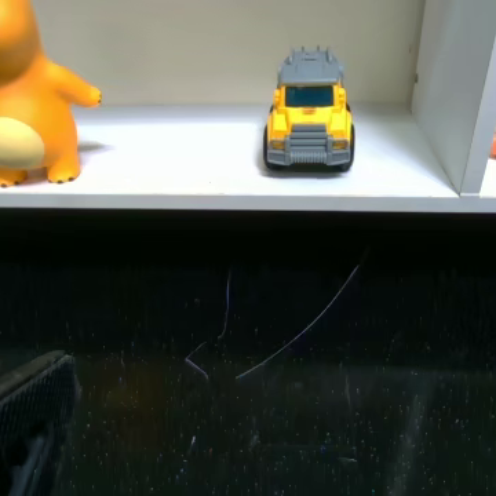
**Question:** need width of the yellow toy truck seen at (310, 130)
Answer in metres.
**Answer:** 0.055 metres or so.

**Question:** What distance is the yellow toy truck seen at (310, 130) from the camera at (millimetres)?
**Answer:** It's roughly 293 millimetres from the lens.

